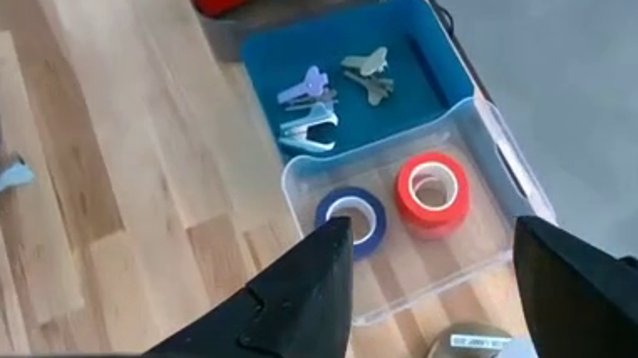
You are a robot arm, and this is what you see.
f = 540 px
To come in line with the gripper, should the blue tape roll @ column 344, row 199 be moved right or left in this photo?
A) left
B) right
B) right
Camera directions only: what left/right, up/down and forward/back move takes the red tape roll @ column 431, row 171 to the blue tape roll @ column 344, row 199?
A) right: 76 mm / up: 25 mm / back: 3 mm
B) left: 76 mm / down: 25 mm / back: 3 mm
C) left: 76 mm / up: 25 mm / back: 3 mm
D) right: 76 mm / down: 25 mm / back: 3 mm
B) left: 76 mm / down: 25 mm / back: 3 mm
